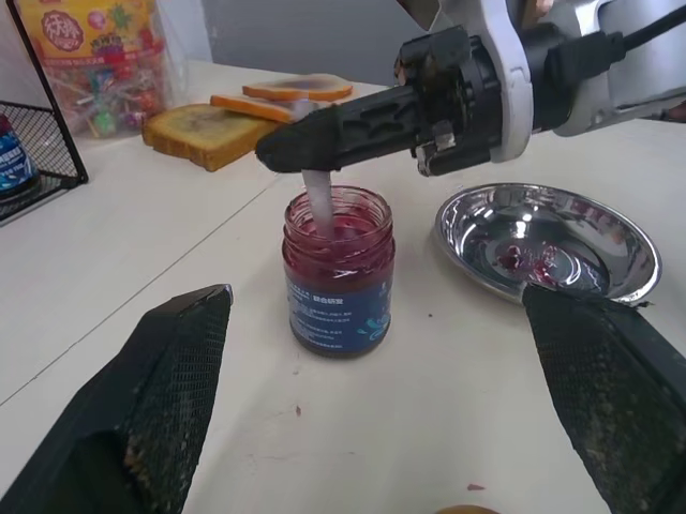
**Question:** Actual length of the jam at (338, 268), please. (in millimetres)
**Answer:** 92

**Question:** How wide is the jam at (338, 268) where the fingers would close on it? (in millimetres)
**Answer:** 54

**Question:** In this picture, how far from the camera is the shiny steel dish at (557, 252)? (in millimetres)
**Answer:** 300

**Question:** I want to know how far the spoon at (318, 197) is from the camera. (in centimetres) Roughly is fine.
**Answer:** 20

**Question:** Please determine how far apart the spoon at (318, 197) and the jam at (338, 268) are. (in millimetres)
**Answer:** 34

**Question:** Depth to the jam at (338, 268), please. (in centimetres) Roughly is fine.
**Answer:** 20

